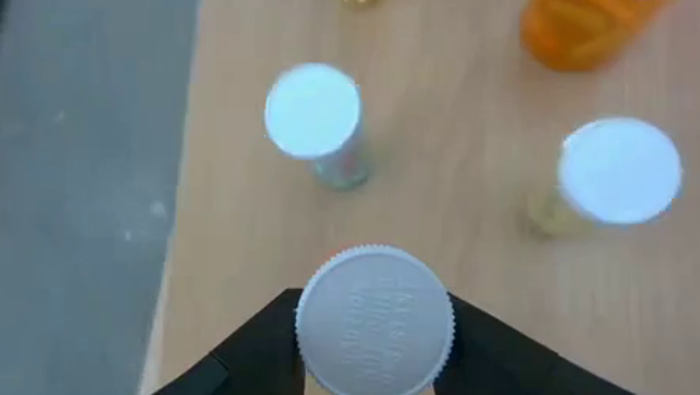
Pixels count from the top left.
Q1. Is distance camera to pixel (425, 203) smaller than 12 cm? Write 1 for yes and 0 for no.
A1. 0

Q2. Checking: how far is pixel (76, 362) from my camera right now? Use cm. Leave out the unit.
A2. 118.6

Q3. How far away from the viewer does pixel (390, 146) sit? Use cm. Leave out the unit.
A3. 19.9

Q4. Along the viewing direction, how far away is pixel (642, 111)? Use cm. Leave out the unit.
A4. 18.9

Q5. Okay, pixel (325, 371) versus pixel (396, 154): which one's closer to the camera?
A5. pixel (325, 371)

Q6. What's the z-distance of pixel (292, 229) from the camera? Use cm. Leave out the unit.
A6. 19.9

Q7. Pixel (425, 203) from pixel (325, 371), distance? Use cm. Leave out the unit.
A7. 11.9

